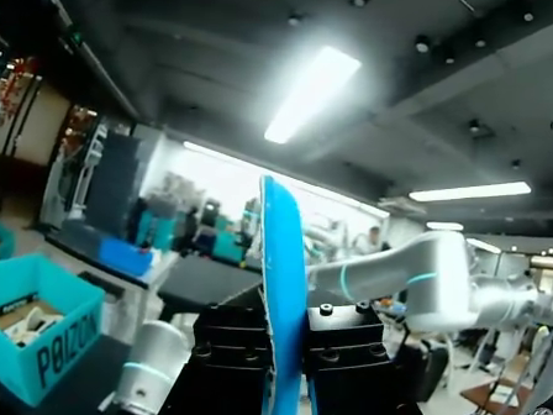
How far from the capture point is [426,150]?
3965 millimetres

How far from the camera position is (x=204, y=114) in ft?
19.147

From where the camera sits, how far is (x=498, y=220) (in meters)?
4.857

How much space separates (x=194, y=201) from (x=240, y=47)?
4234 millimetres

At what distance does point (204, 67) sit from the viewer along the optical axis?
3.773 m

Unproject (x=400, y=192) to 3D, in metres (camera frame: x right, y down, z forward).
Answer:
(3.097, -0.358, 6.010)

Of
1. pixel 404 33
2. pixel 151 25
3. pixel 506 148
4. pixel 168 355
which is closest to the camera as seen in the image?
pixel 168 355

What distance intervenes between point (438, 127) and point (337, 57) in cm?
234.6

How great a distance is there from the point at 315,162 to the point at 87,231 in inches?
209.20

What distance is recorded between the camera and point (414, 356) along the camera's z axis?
5.406ft

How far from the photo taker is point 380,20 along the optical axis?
1853 mm

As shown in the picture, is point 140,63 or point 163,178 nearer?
point 140,63

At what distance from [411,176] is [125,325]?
230.18 inches

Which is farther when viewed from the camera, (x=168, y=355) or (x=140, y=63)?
(x=140, y=63)

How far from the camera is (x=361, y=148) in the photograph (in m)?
4.894

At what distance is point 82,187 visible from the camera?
11.272ft

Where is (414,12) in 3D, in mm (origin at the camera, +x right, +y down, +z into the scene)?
(1199, -1711, 1584)

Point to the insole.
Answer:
[280, 294]
